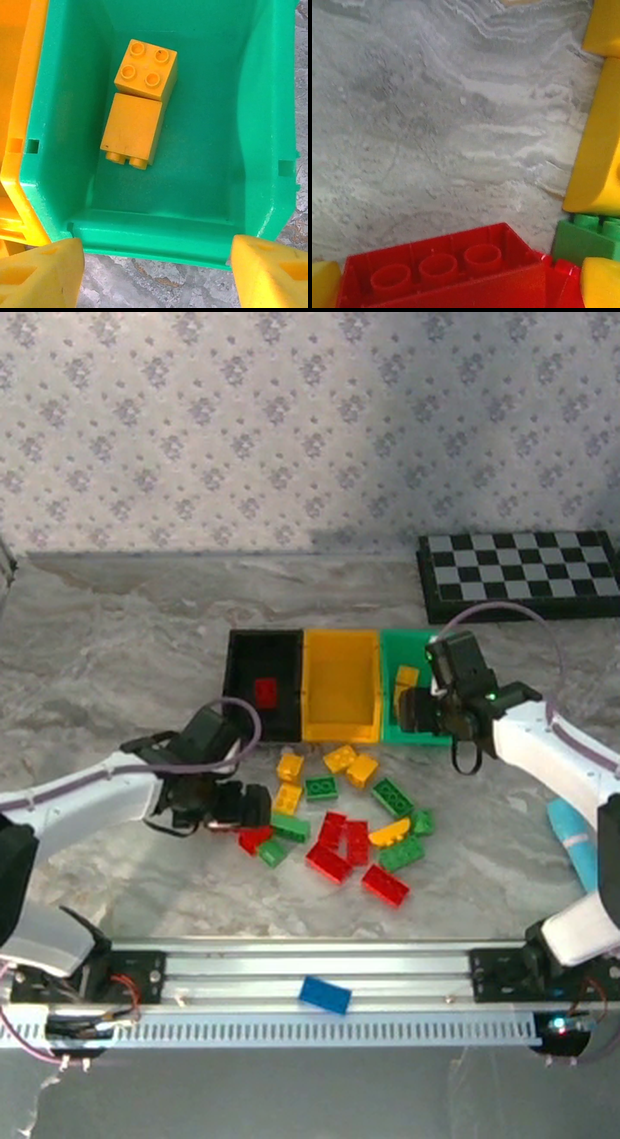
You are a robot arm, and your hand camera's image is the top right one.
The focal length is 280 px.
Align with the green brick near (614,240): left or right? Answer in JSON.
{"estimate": "right"}

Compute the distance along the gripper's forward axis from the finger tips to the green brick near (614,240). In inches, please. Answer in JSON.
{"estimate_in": 0.5}

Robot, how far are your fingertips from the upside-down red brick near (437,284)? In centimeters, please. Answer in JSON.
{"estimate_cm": 1.3}

